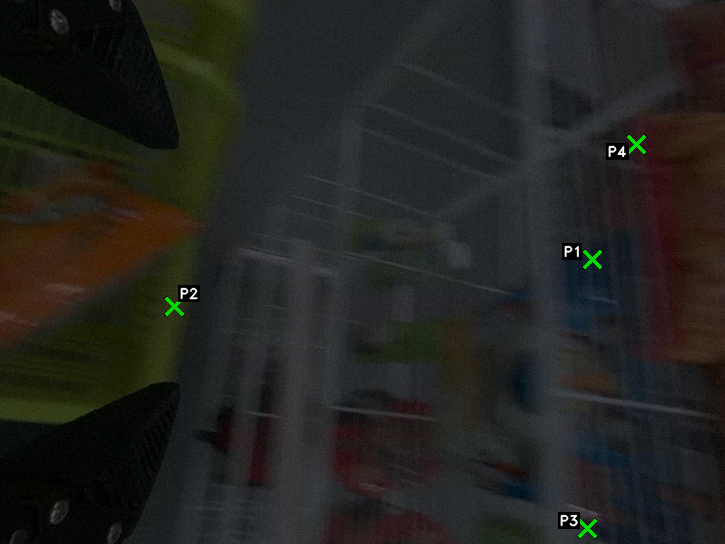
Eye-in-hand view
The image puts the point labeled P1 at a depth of 430 mm.
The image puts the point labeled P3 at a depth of 378 mm.
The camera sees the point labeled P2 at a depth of 302 mm.
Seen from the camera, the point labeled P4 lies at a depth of 338 mm.
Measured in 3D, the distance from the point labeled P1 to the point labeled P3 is 223 mm.
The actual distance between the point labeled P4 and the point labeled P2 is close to 335 mm.
